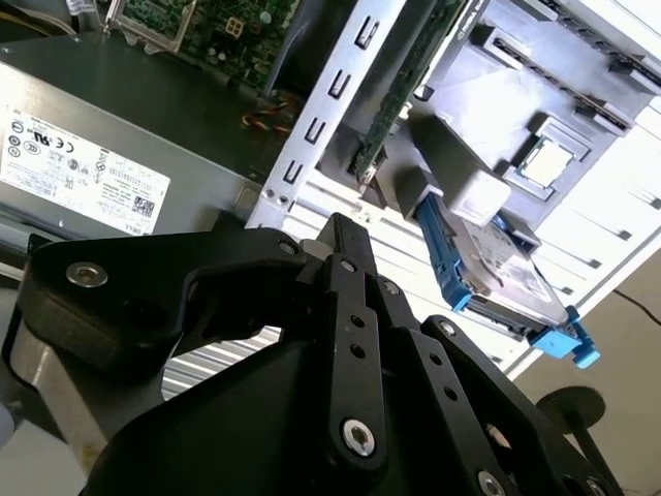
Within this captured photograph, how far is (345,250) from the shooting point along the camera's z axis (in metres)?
0.135

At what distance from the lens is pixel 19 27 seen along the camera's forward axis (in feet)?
0.991

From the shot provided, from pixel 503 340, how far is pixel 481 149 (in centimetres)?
24.9

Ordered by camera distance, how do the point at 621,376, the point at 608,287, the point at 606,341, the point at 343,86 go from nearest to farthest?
the point at 343,86 < the point at 608,287 < the point at 606,341 < the point at 621,376

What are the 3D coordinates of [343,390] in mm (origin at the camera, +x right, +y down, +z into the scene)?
(2, 24, 70)

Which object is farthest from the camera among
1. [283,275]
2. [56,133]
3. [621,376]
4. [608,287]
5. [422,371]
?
[621,376]

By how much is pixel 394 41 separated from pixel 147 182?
217mm

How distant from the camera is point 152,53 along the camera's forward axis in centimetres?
28.6

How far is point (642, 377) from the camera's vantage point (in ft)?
5.626

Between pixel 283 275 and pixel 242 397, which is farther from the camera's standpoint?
pixel 283 275

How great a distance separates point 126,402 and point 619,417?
93.71 inches

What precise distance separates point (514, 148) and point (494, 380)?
304 millimetres

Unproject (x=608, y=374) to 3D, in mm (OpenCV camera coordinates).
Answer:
(1176, 536, 1703)

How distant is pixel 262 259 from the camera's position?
10.5 cm

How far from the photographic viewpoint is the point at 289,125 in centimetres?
27.6

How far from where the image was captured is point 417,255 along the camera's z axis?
1.377 ft

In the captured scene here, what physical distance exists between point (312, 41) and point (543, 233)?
1.077 feet

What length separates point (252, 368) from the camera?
75 millimetres

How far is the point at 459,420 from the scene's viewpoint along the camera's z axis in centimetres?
7.5

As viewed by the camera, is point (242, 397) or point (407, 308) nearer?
point (242, 397)

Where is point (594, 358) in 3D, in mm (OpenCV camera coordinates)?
(175, 73, 267)

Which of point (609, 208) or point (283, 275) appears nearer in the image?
point (283, 275)
